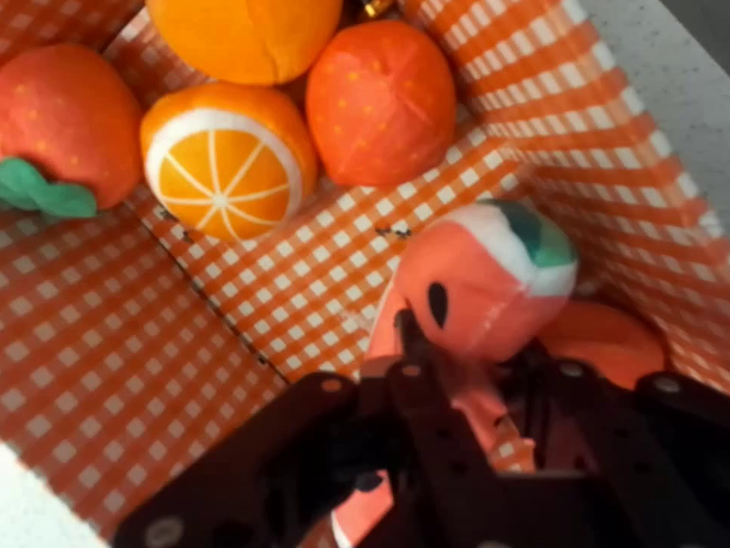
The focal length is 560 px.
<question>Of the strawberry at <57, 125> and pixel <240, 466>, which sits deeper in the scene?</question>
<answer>The strawberry at <57, 125> is more distant.</answer>
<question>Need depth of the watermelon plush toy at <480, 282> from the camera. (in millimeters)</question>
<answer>The depth is 145 mm.</answer>
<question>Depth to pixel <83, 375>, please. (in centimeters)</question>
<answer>Looks like 17.7 cm.</answer>
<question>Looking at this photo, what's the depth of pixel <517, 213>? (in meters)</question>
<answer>Roughly 0.151 m.</answer>
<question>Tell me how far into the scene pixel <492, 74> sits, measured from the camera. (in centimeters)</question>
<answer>Looks like 15.3 cm.</answer>
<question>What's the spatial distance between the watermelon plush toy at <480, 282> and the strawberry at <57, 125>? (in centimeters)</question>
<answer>Somewhere around 12.8 cm.</answer>
